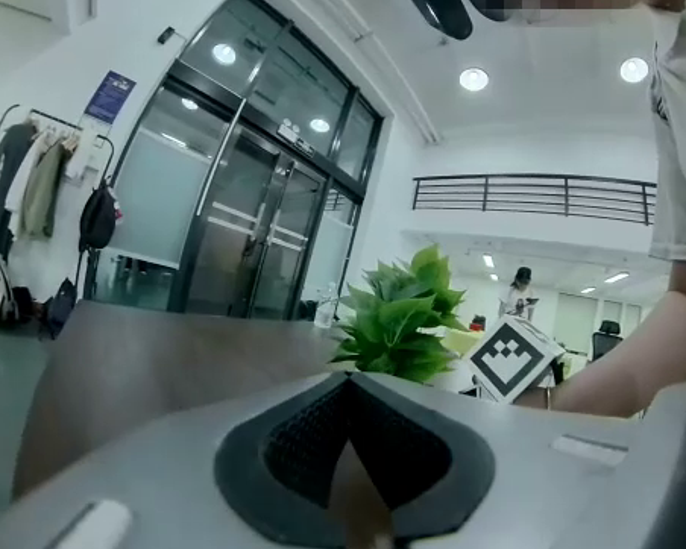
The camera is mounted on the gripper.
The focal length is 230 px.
pixel of the plant = (x=398, y=328)
